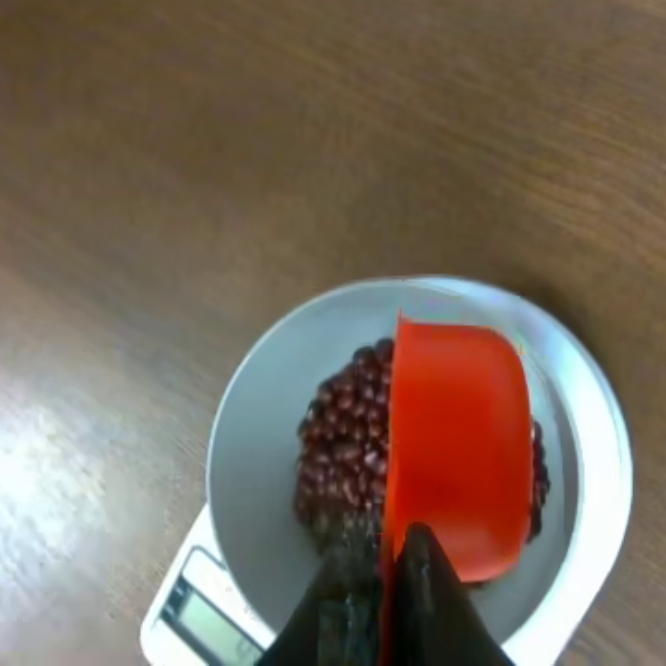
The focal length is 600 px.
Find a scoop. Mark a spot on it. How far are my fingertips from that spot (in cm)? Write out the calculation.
Where the fingertips would meet: pixel (394, 552), depth ≈ 9.5 cm
Scoop: pixel (461, 419), depth ≈ 11.0 cm
Forward = object depth - fingertip depth = 11.0 - 9.5 = 1.5 cm
Right of the fingertips ≈ 1.2 cm
Down from the fingertips ≈ -1.9 cm
Straight-line distance = √(forward² + right² + down²) = √(1.5² + 1.2² + (-1.9)²) = 2.7 cm
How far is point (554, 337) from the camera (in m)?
0.219
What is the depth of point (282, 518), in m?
0.216
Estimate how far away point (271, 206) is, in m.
0.311
